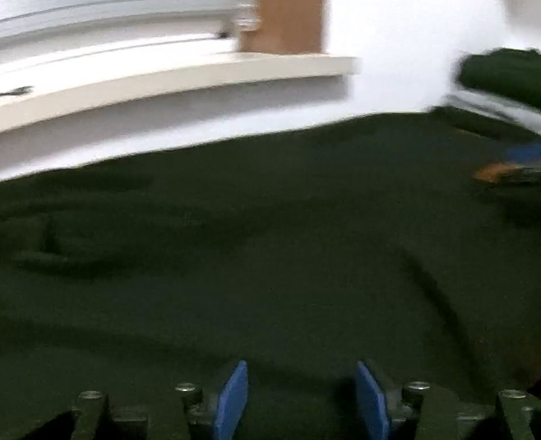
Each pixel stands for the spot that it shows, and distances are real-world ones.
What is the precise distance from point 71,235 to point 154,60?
34.5 centimetres

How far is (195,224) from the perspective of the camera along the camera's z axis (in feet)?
1.005

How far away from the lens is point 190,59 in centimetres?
54.0

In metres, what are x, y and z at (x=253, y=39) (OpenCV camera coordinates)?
(-0.028, -0.263, 0.595)

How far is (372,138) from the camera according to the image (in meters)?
0.583

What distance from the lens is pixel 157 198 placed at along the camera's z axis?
0.368 metres

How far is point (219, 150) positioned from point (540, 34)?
2.716ft

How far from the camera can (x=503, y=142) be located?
0.628 m

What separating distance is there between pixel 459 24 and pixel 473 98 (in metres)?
0.162

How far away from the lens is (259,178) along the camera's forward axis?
441mm

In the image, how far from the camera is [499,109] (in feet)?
2.297

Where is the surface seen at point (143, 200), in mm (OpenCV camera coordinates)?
(-109, -18, 363)

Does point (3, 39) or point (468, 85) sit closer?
point (3, 39)

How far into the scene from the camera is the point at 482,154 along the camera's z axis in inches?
21.72

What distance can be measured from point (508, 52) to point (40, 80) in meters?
0.822

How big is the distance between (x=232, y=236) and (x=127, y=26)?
0.391 meters

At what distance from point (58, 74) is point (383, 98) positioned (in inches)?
20.10

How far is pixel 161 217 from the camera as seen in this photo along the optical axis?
0.320 meters

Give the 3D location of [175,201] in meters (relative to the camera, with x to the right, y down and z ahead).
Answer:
(-0.081, -0.016, 0.364)

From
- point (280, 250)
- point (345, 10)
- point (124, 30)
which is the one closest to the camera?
point (280, 250)

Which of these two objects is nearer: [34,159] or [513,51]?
[34,159]

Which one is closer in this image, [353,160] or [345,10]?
[353,160]

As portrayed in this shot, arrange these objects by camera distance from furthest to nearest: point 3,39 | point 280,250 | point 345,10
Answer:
point 345,10 > point 3,39 > point 280,250
